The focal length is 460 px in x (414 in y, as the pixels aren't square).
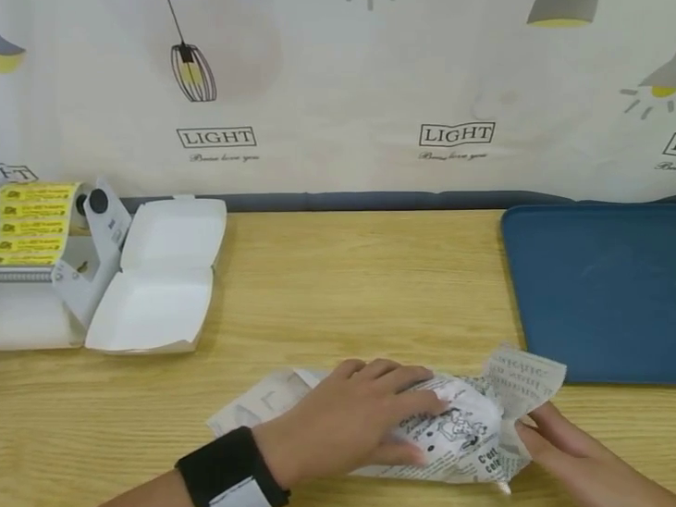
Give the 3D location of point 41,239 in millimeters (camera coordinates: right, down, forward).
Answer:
(-319, -16, 512)

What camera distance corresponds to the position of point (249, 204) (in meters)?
0.66

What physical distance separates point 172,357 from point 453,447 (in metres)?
0.32

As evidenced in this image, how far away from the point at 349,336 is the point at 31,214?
1.243 ft

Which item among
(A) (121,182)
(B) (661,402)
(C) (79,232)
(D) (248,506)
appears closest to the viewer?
(D) (248,506)

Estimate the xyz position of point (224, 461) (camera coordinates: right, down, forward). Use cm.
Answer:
(-7.6, 15.5, 31.2)

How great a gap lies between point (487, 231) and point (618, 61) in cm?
24.9

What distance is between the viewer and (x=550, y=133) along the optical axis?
1.802 feet

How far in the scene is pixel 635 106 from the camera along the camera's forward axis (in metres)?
0.49

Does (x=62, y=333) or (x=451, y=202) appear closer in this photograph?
(x=62, y=333)

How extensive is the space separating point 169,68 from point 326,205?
0.885ft

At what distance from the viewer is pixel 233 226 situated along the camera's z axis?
0.65 meters

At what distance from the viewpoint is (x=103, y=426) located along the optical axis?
47.3 centimetres

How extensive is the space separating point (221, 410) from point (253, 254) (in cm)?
22.0

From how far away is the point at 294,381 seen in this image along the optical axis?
0.48m

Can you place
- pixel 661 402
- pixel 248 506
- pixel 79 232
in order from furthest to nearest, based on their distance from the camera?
pixel 79 232 > pixel 661 402 > pixel 248 506

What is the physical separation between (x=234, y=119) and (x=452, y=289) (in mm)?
343

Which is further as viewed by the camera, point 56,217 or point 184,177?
point 184,177

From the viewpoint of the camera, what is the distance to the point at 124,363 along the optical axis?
52.4cm

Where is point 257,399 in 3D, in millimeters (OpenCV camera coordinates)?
(-83, 168, 481)

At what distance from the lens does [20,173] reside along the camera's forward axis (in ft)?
1.86

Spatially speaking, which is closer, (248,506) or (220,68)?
(248,506)

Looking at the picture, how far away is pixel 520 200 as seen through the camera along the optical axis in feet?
2.10
